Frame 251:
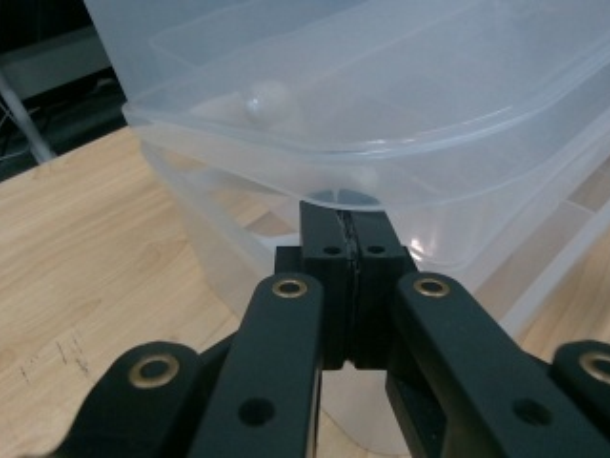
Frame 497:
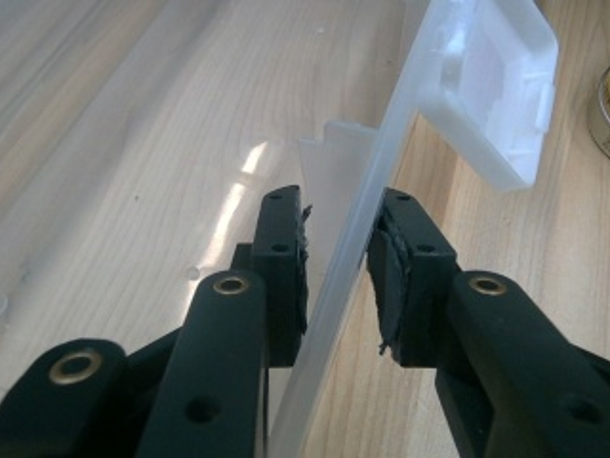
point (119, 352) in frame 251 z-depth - 234 millimetres.
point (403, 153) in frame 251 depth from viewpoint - 104 millimetres.
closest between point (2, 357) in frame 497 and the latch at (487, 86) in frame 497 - The latch at (487, 86) in frame 497.
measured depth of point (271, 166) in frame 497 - 206 millimetres.
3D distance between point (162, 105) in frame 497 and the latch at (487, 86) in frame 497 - 172 millimetres.
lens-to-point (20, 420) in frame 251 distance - 210 millimetres.
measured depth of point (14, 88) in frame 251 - 1336 millimetres.
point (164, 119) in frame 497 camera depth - 226 millimetres.
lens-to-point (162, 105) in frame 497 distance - 230 millimetres.
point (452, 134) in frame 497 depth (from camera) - 121 millimetres.
